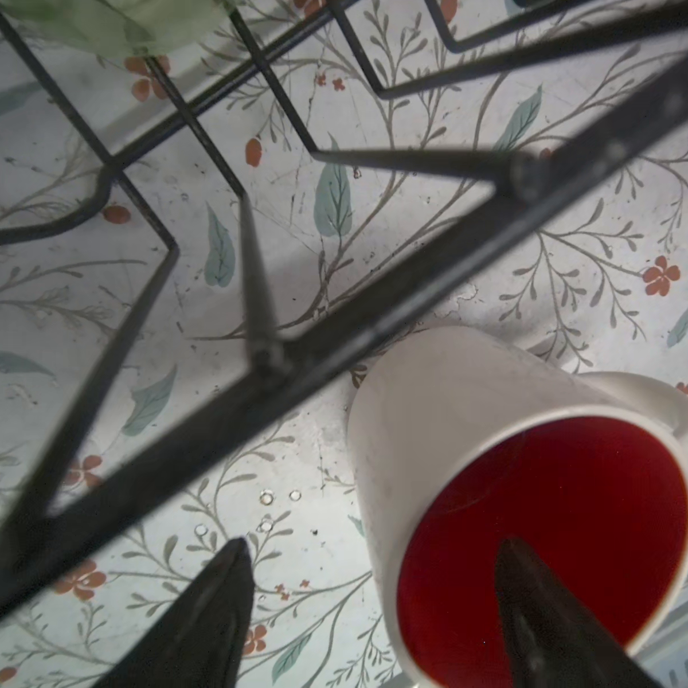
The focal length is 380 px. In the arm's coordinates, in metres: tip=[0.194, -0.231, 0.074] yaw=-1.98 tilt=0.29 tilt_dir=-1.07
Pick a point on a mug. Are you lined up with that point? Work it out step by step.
Mug: at (512, 426)
Where the gripper would land: (375, 563)
Error right in the picture ~ 0.028 m
Error up in the picture ~ 0.035 m
Picture right, in the arm's axes = (cos(yaw), sin(yaw)) = (cos(-1.98), sin(-1.98)) = (-0.398, -0.917)
Picture up, in the arm's axes = (-sin(yaw), cos(yaw)) = (0.917, -0.398)
Move = error right * picture right + error up * picture up = 0.028 * (-0.398, -0.917) + 0.035 * (0.917, -0.398) = (0.021, -0.040) m
New position = tip + move = (0.194, -0.231) + (0.021, -0.040) = (0.215, -0.271) m
Length of the move = sqrt(0.021**2 + (-0.040)**2) = 0.045 m
Lined up (within 0.02 m)? 0.045 >= 0.02, so no
